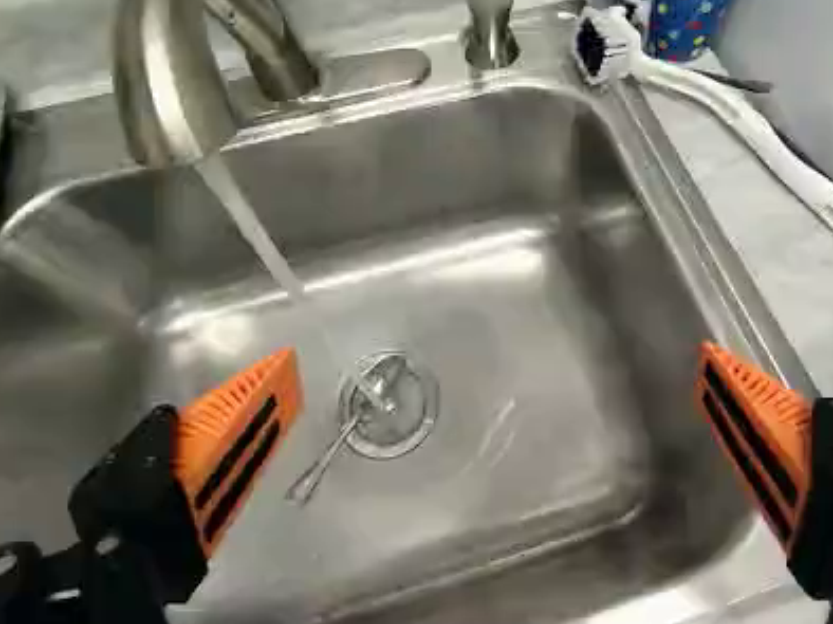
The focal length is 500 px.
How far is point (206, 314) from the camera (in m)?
0.57
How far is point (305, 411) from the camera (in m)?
0.54
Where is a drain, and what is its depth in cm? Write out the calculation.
Position in the image: (385, 432)
Endpoints: (387, 352), (387, 457)
Size in the image = 457 - 352 = 105 px
Physical size ≈ 11.0 cm
Distance from the camera = focal length * physical size / size in the image = 500 * 11.0 / 105 = 52.4 cm
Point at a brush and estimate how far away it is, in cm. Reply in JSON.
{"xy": [607, 45], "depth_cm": 43.6}
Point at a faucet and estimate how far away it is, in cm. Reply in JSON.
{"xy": [174, 104], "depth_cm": 22.2}
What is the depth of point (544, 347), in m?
0.56
